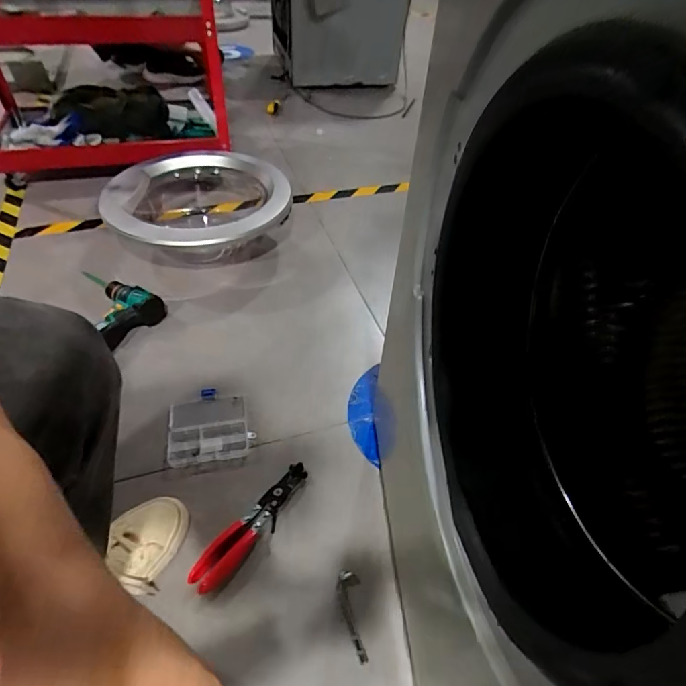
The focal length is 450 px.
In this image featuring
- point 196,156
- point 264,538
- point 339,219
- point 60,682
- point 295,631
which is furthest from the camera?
point 339,219

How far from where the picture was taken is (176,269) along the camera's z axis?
3.407 feet

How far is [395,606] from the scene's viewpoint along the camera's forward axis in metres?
0.592

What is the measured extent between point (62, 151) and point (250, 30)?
4.093ft

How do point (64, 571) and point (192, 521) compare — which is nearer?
point (64, 571)

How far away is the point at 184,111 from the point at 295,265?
753mm

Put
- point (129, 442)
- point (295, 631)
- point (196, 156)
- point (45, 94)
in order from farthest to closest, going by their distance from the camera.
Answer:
point (45, 94) → point (196, 156) → point (129, 442) → point (295, 631)

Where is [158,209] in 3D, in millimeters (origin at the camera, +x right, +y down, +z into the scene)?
(-482, -349, 1187)

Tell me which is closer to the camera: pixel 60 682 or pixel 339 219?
pixel 60 682

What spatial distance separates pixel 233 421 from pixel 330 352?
0.237 metres

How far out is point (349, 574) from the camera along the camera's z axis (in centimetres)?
62.2

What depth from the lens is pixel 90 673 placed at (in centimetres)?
15.6

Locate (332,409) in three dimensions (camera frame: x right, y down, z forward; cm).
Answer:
(-1.9, 11.9, 81.1)

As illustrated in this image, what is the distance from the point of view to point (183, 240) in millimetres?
904

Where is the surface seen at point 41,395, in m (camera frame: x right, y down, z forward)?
(-0.197, 0.035, 0.297)

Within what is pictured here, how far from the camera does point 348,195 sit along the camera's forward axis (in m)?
1.311

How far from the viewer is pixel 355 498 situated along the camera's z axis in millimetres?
685

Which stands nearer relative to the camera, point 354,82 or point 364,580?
point 364,580

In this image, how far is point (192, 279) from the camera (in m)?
1.035

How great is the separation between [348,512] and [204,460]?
9.66 inches

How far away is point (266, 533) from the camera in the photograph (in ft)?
2.128

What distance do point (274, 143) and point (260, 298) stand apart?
2.598 feet

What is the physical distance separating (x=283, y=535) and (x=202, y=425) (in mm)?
238
